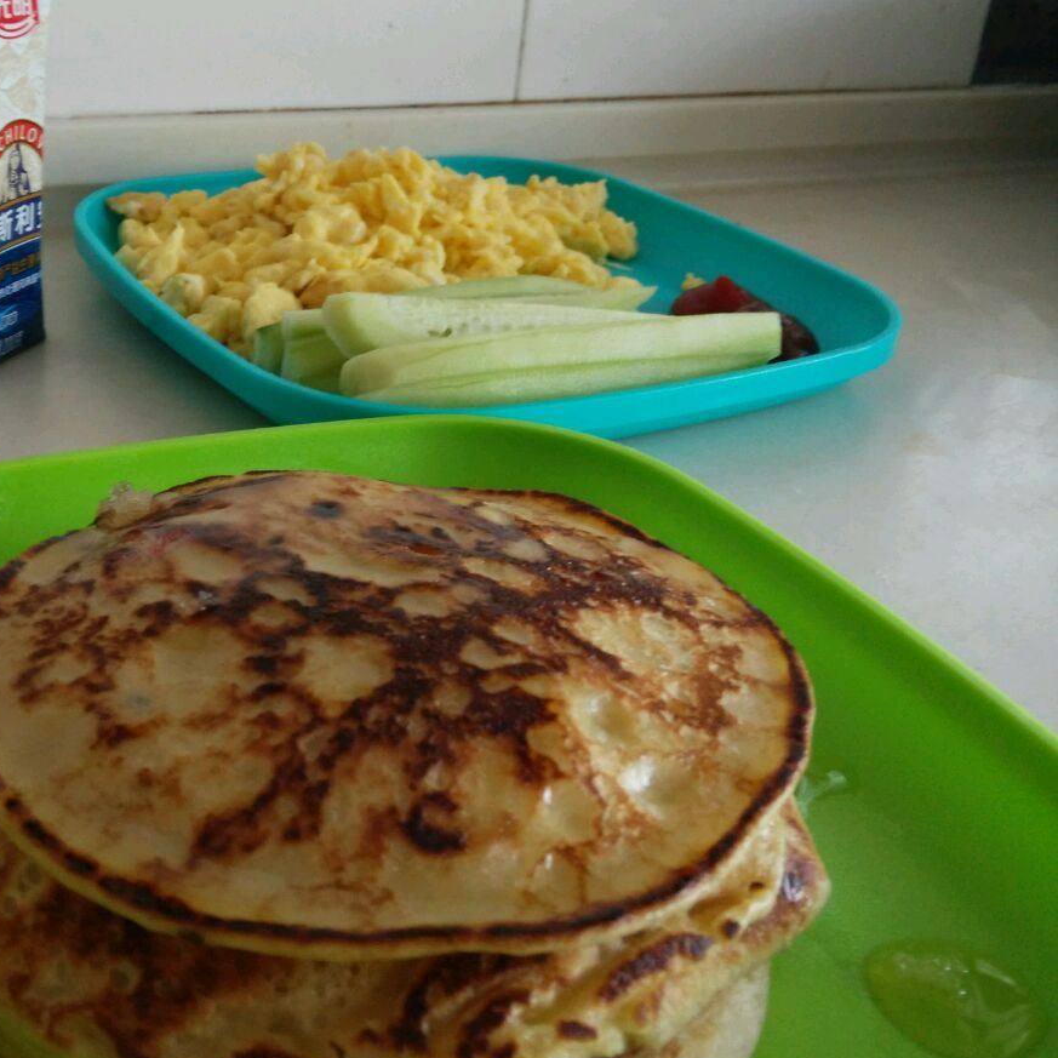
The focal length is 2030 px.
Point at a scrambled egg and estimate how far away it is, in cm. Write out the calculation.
Position in the image: (355, 234)
Opposite edges: (119, 252), (624, 221)
Size in the image = √((624 − 119)² + (252 − 221)²) = 506 px
Physical size ≈ 13.5 cm
Depth = focal length × physical size ÷ size in the image = 2030 × 13.5 ÷ 506 = 54.2 cm
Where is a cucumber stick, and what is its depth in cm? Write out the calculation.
Position in the image: (560, 358)
Opposite edges: (341, 383), (779, 337)
Size in the image = √((779 − 341)² + (383 − 337)²) = 440 px
Physical size ≈ 10.2 cm
Depth = focal length × physical size ÷ size in the image = 2030 × 10.2 ÷ 440 = 47.1 cm
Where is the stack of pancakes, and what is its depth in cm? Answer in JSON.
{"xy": [350, 847], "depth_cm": 29.4}
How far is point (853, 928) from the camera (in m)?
0.33
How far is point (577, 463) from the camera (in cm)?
41.4
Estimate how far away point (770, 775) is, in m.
0.31
